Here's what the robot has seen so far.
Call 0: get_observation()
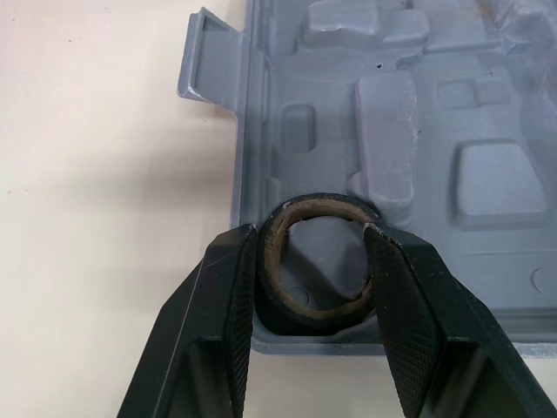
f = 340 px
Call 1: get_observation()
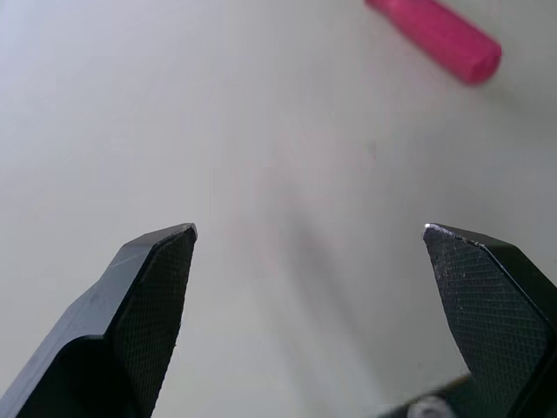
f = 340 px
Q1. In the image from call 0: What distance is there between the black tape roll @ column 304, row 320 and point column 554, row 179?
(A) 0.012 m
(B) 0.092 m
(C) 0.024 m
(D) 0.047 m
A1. (B)

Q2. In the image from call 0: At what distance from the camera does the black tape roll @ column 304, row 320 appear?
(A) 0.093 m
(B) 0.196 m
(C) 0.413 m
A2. (A)

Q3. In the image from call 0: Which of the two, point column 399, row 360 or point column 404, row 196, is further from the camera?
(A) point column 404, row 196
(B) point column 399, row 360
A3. (A)

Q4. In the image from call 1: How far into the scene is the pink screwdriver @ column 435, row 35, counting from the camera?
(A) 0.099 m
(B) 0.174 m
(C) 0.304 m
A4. (B)

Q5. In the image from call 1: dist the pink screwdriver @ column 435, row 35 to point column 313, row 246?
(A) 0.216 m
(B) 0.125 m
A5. (B)

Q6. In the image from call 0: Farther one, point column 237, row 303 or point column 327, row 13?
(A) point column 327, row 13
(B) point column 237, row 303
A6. (A)

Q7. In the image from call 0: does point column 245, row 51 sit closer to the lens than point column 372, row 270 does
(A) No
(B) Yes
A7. (A)

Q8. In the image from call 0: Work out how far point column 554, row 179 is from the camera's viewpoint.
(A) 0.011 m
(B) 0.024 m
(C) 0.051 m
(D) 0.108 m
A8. (D)

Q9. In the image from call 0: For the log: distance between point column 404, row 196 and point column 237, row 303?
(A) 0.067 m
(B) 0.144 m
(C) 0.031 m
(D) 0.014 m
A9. (A)

